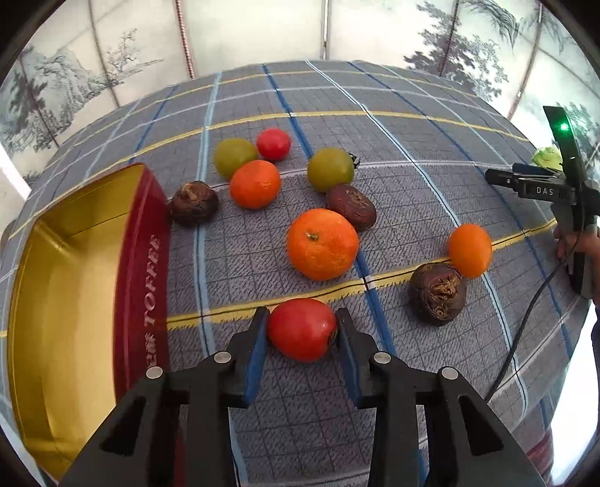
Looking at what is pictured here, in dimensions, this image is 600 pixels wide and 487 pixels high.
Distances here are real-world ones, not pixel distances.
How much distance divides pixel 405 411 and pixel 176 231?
178 millimetres

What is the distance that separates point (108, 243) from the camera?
0.095 meters

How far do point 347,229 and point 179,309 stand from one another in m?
0.113

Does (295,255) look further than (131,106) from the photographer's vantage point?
No

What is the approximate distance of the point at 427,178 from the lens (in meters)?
0.191

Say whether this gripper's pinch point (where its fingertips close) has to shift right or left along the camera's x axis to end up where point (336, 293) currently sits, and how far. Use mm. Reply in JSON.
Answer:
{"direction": "right", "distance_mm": 21}

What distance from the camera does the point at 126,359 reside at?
2.89 inches

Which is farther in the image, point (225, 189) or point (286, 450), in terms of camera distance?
point (225, 189)

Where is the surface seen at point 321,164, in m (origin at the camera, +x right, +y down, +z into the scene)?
(0.014, -0.062, 0.153)

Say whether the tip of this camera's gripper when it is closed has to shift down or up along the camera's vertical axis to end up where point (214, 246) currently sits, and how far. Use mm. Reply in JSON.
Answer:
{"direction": "up", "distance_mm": 40}

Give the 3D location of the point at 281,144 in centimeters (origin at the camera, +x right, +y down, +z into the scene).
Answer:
(-1.7, -9.4, 18.1)

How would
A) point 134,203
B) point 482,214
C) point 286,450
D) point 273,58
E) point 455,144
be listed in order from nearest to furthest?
point 286,450 < point 134,203 < point 482,214 < point 455,144 < point 273,58

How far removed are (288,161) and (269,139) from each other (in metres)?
0.028

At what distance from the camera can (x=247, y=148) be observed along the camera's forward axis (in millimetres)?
167

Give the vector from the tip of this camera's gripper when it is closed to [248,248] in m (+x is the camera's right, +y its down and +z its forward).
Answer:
(-0.035, -0.038, 0.021)

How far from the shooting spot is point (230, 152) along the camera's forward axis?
0.162 m

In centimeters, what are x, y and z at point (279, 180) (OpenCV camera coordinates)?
(-1.5, -5.2, 15.6)

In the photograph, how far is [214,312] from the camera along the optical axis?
0.129 metres

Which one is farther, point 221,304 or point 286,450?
point 221,304

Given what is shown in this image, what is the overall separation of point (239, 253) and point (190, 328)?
0.193ft

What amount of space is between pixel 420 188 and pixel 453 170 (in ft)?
0.235

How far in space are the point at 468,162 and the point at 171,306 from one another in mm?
339

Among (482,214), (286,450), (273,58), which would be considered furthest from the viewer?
(273,58)

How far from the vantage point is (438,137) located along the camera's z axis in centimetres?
23.7

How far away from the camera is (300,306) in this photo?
0.342 ft

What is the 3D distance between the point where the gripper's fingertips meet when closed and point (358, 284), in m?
0.039

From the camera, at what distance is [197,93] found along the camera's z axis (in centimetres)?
31.7
